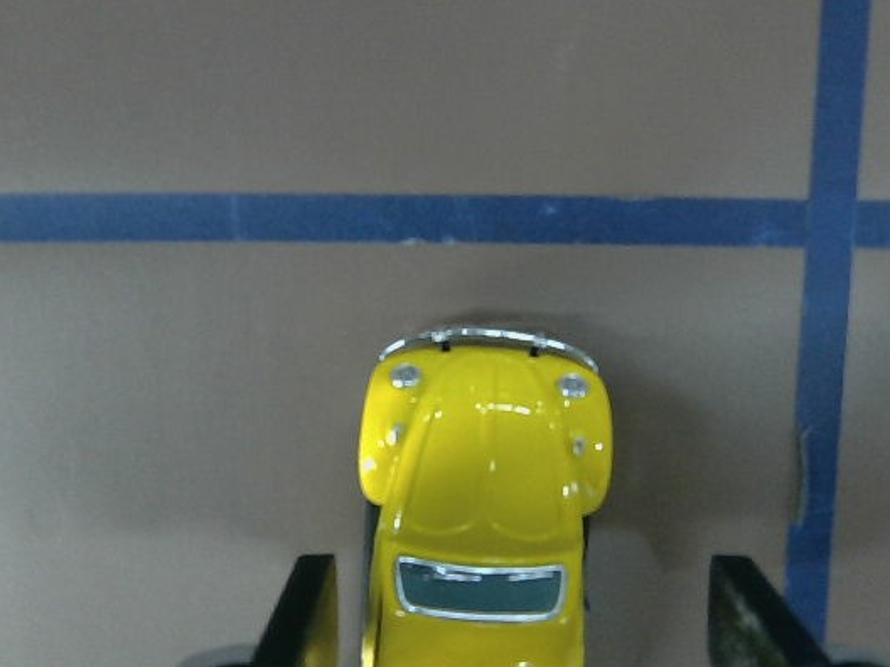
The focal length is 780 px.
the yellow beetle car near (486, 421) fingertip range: 4.6 centimeters
